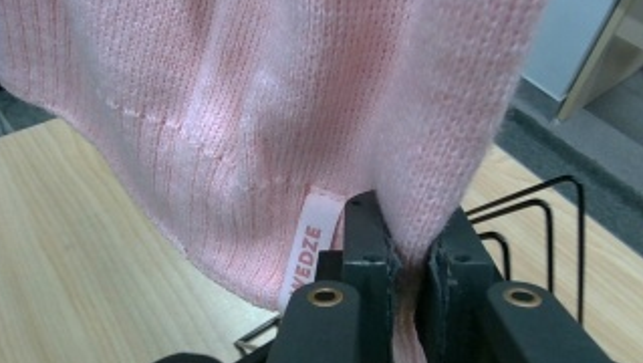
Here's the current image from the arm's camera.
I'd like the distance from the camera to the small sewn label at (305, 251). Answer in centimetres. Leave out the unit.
14.4
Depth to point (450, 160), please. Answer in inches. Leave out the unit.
3.2
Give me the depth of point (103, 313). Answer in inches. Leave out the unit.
13.5
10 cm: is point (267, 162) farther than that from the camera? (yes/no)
yes
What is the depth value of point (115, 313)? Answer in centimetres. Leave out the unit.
34.2
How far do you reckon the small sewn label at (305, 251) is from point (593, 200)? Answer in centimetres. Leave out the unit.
129.1
